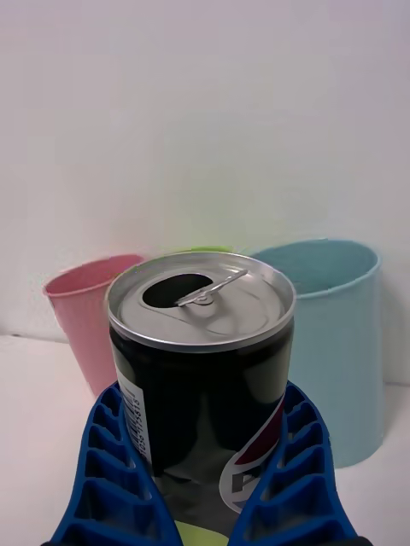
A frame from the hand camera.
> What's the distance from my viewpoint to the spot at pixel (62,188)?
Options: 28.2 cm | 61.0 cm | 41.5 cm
61.0 cm
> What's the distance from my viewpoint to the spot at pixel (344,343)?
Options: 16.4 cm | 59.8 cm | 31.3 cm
31.3 cm
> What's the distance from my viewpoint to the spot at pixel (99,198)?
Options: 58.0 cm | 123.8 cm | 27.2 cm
58.0 cm
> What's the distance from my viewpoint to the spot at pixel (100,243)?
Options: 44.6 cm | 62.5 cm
62.5 cm
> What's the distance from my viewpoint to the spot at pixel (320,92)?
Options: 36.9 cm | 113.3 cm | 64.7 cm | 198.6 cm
36.9 cm
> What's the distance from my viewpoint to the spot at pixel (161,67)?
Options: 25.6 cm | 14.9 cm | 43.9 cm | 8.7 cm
43.9 cm
